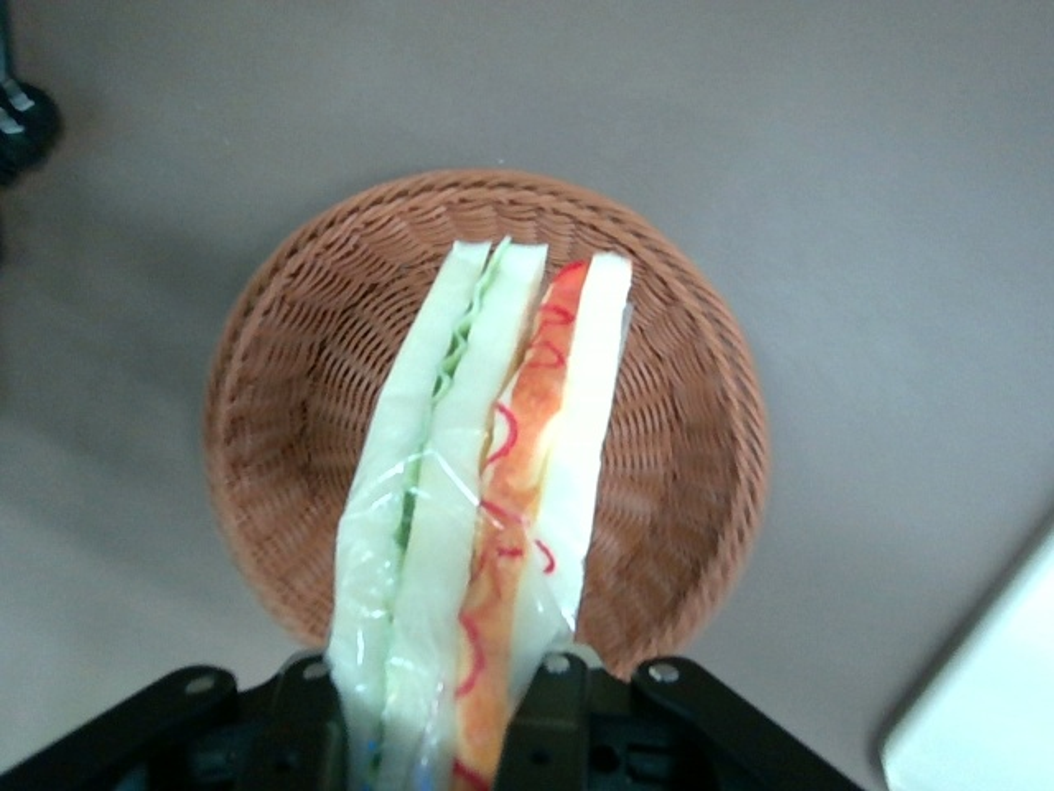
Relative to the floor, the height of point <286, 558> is 3.2 cm.
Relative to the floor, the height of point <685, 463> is 1.6 cm.
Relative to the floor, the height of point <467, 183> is 5.5 cm.
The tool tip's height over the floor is 21.9 cm.
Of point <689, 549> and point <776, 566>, point <689, 549> is higher.
